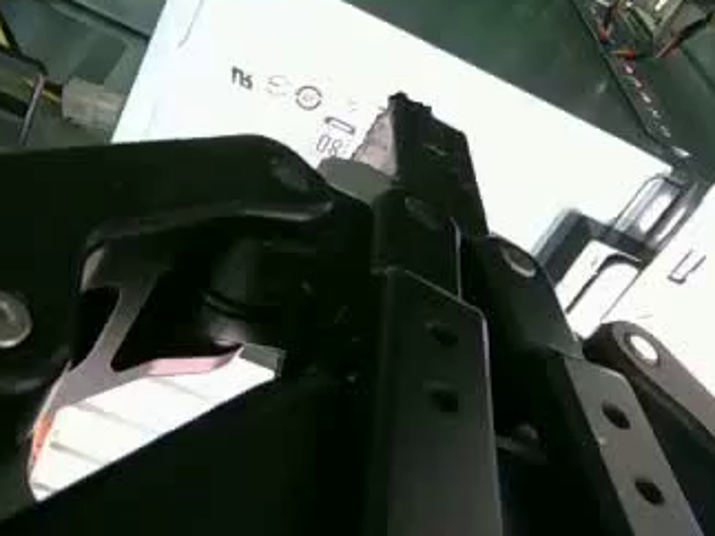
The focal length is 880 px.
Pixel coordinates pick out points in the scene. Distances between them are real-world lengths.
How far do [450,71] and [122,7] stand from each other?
20.0 centimetres

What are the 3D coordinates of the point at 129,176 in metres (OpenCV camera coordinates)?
(-0.026, -0.010, 0.098)

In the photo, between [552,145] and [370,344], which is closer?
[370,344]

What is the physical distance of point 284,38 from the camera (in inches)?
8.18

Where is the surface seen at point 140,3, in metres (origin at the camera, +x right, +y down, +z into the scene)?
(-0.090, -0.110, 0.357)

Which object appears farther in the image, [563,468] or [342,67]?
[342,67]

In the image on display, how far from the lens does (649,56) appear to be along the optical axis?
0.269 metres

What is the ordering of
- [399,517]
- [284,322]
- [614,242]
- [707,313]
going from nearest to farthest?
[399,517] < [284,322] < [614,242] < [707,313]

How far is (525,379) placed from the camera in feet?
0.334

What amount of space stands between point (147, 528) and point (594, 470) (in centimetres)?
4.2

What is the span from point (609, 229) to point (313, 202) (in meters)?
0.144

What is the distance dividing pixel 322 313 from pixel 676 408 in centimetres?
4.5

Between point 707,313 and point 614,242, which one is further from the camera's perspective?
point 707,313

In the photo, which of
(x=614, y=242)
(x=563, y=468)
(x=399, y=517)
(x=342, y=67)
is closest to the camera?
(x=399, y=517)

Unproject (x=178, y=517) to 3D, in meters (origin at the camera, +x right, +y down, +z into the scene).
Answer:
(-0.014, 0.020, 0.071)

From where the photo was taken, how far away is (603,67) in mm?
269

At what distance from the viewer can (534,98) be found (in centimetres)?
21.5

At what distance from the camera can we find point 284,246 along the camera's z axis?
0.356 ft

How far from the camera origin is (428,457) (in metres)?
0.075

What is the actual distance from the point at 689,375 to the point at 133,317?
0.233ft

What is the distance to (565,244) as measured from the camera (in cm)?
23.6

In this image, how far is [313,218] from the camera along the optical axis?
0.356 feet

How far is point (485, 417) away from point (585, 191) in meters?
0.157
